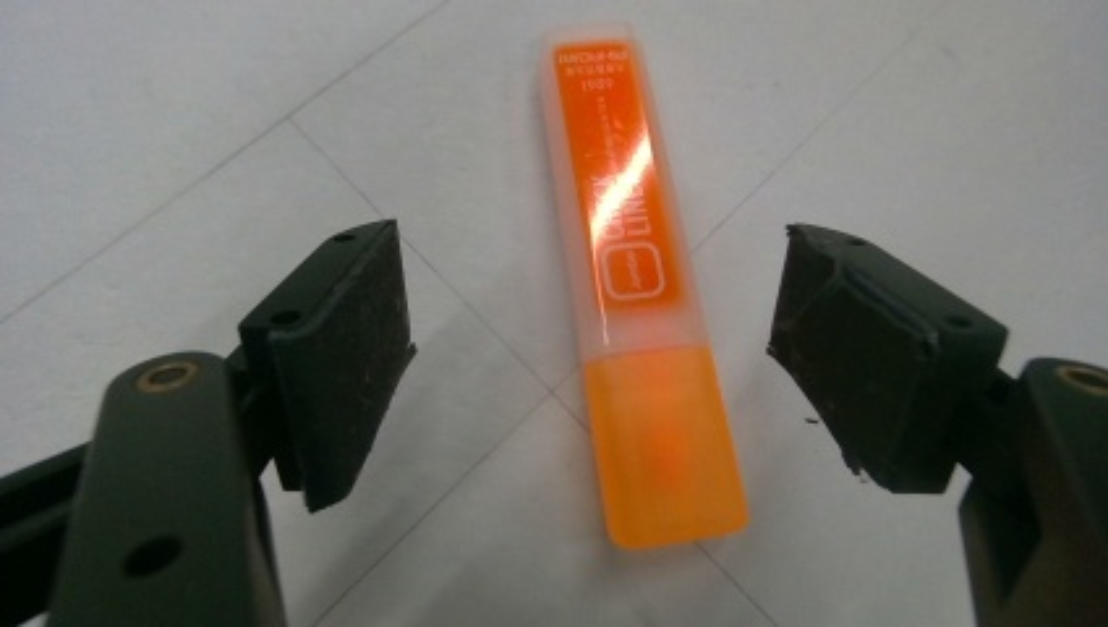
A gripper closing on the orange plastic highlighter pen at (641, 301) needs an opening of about 2.3 centimetres.
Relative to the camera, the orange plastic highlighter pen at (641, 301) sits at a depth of 11.3 centimetres.
